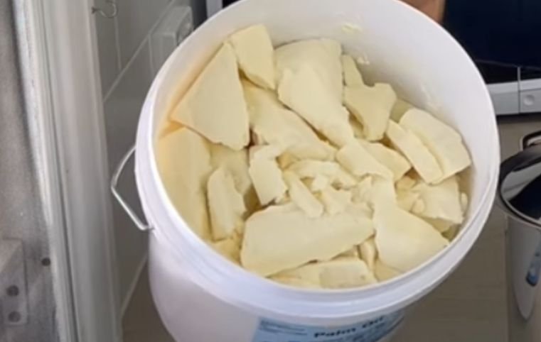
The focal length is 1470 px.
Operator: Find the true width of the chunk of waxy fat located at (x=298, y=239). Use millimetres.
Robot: roughly 42 mm
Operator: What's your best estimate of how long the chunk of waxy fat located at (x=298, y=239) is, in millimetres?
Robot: roughly 94 mm
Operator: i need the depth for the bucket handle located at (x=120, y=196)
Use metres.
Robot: roughly 1.154 m
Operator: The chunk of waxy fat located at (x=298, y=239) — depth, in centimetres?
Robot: roughly 104.9 cm
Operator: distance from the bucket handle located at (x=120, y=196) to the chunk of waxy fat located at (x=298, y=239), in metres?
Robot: roughly 0.175 m
